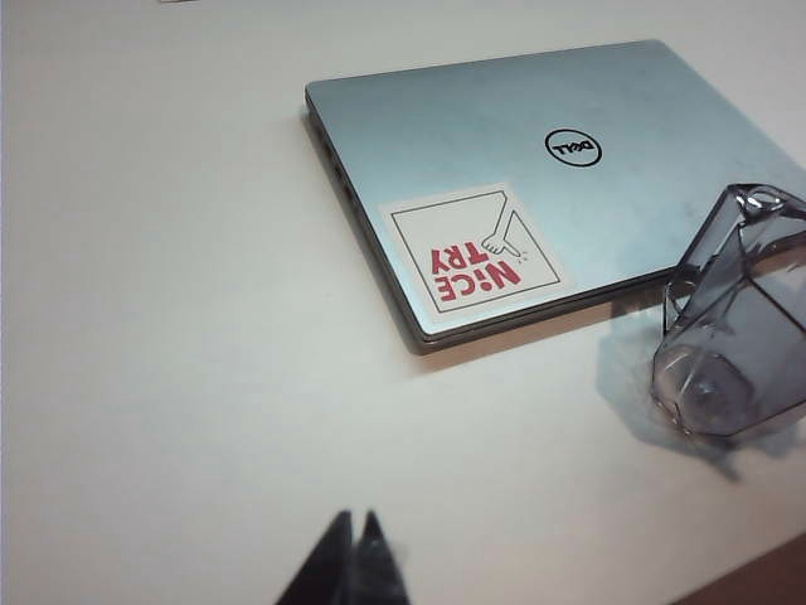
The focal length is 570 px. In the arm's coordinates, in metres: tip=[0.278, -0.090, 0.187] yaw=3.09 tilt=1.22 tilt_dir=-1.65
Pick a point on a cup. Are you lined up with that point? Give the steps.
Cup: pixel (731, 328)
Spot straight below the gripper: below the image
Offset right in the image: about 0.156 m
Offset up in the image: about 0.128 m
Image right, in the arm's axes = (cos(yaw), sin(yaw)) = (cos(3.09), sin(3.09)) = (-0.999, 0.052)
Image up, in the arm's axes = (-sin(yaw), cos(yaw)) = (-0.052, -0.999)
Move = offset right * image right + offset up * image up = 0.156 * (-0.999, 0.052) + 0.128 * (-0.052, -0.999) = (-0.163, -0.120) m
Goal = tip + move = (0.278, -0.090) + (-0.163, -0.120) = (0.115, -0.210) m
Length of the move = sqrt((-0.163)^2 + (-0.120)^2) = 0.202 m
Lined up (within 0.02 m)? 0.202 >= 0.02, so no
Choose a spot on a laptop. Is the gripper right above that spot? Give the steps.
Laptop: pixel (529, 151)
Spot straight below the gripper: below the image
Offset right in the image: about 0.093 m
Offset up in the image: about 0.304 m
Image right, in the arm's axes = (cos(yaw), sin(yaw)) = (cos(3.09), sin(3.09)) = (-0.999, 0.052)
Image up, in the arm's axes = (-sin(yaw), cos(yaw)) = (-0.052, -0.999)
Move = offset right * image right + offset up * image up = 0.093 * (-0.999, 0.052) + 0.304 * (-0.052, -0.999) = (-0.109, -0.299) m
Goal = tip + move = (0.278, -0.090) + (-0.109, -0.299) = (0.169, -0.389) m
Length of the move = sqrt((-0.109)^2 + (-0.299)^2) = 0.318 m
Lined up (within 0.02 m)? 0.318 >= 0.02, so no
